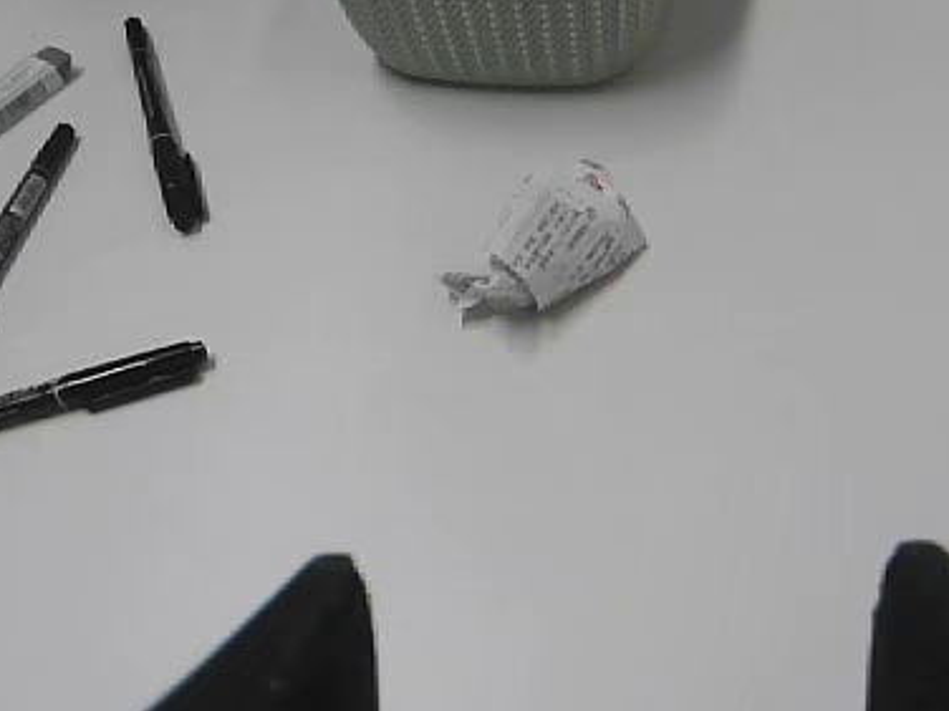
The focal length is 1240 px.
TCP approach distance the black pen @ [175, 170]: 0.381 m.
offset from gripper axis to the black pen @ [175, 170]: 0.169 m to the left, then 0.050 m down.
